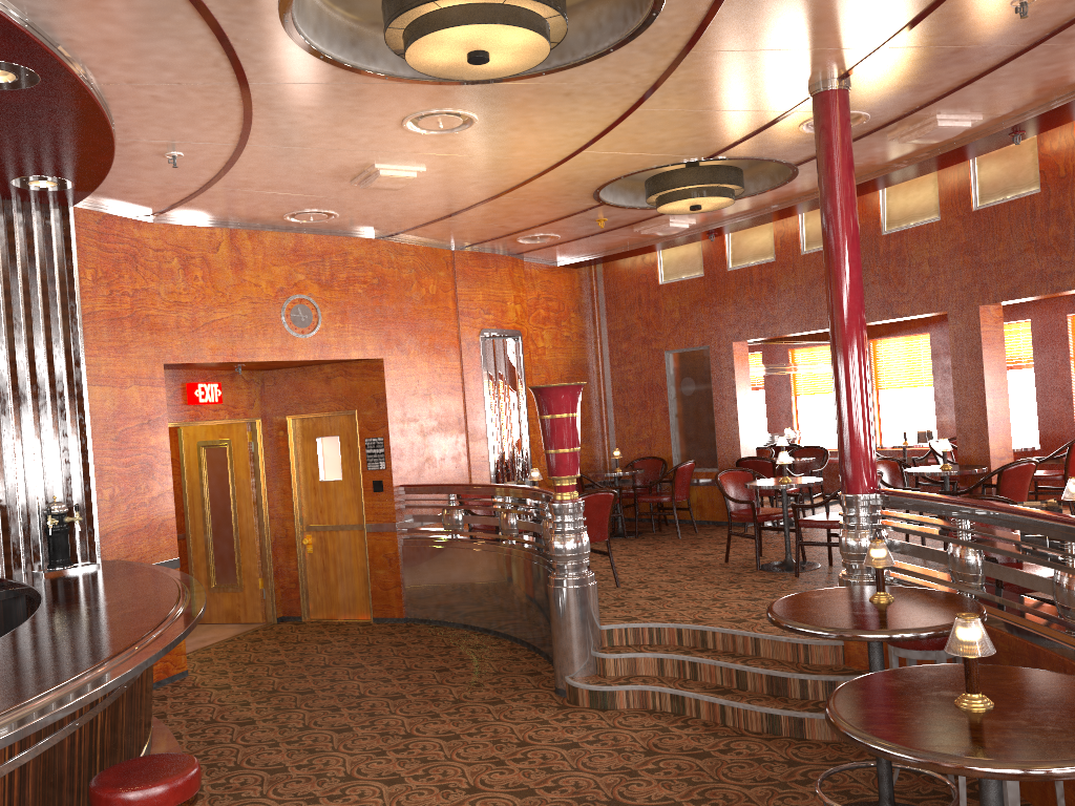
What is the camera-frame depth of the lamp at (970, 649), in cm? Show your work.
Edges: (963, 612), (982, 712)
True span across the line of sight ≈ 28.3 cm
Apparent span = sqrt((982 - 963)^2 + (712 - 612)^2) = 102 px
Focal length ≈ 930 px
Depth = focal length * true span / apparent span = 930 * 28.3 / 102 = 258.0 cm
